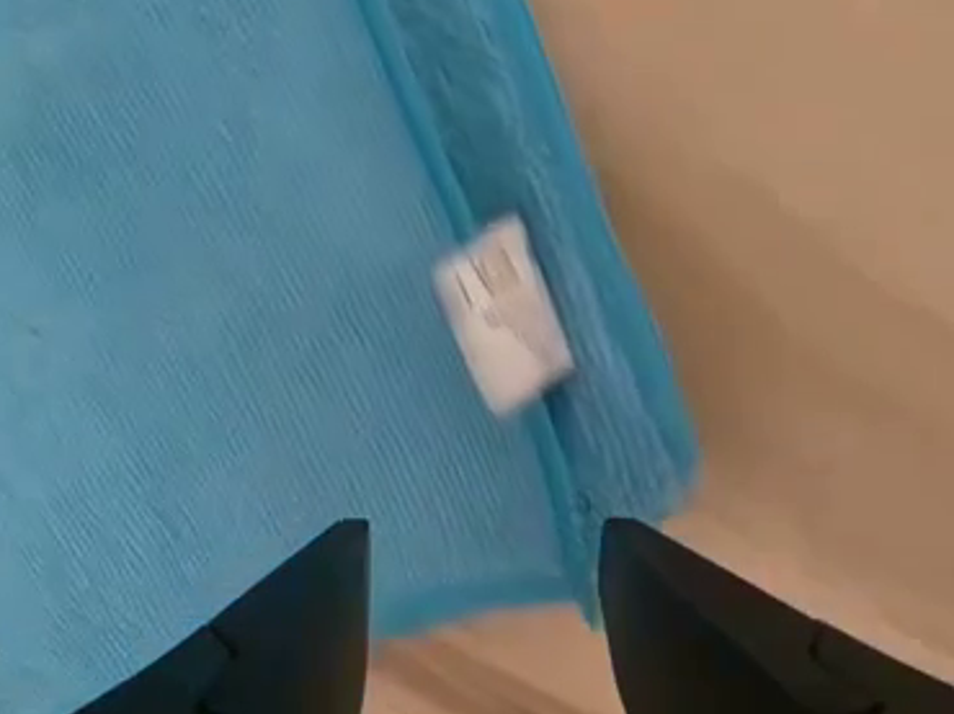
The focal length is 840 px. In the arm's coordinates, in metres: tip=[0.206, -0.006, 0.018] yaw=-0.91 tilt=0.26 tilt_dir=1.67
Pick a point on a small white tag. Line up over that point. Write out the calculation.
Small white tag: at (498, 318)
Going straight down, the gripper lands at: (531, 470)
Gap right in the image ≈ -0.006 m
Gap up in the image ≈ 0.026 m
Image right, in the arm's axes = (cos(yaw), sin(yaw)) = (cos(-0.91), sin(-0.91)) = (0.614, -0.790)
Image up, in the arm's axes = (-sin(yaw), cos(yaw)) = (0.790, 0.614)
Move = gap right × image right + gap up × image up = -0.006 × (0.614, -0.790) + 0.026 × (0.790, 0.614) = (0.017, 0.021) m
New position = tip + move = (0.206, -0.006) + (0.017, 0.021) = (0.223, 0.015) m
Distance to move = √(0.017² + 0.021²) = 0.027 m
Lined up to begin with (within 0.02 m)? 0.027 ≥ 0.02, so no
